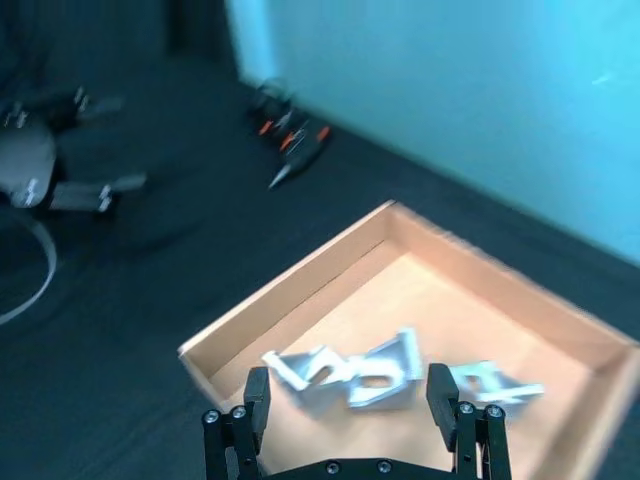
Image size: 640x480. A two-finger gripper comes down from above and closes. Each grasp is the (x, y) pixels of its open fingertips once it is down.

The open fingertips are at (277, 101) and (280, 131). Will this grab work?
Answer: No

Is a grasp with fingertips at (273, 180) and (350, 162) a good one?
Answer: No

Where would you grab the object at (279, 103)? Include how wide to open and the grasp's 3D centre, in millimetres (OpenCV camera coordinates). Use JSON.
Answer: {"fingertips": [[256, 136], [326, 122]], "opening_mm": 89, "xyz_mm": [-33, -134, 474]}

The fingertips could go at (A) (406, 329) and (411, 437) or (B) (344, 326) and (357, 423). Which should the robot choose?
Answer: A

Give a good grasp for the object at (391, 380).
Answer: [[382, 336], [388, 424]]

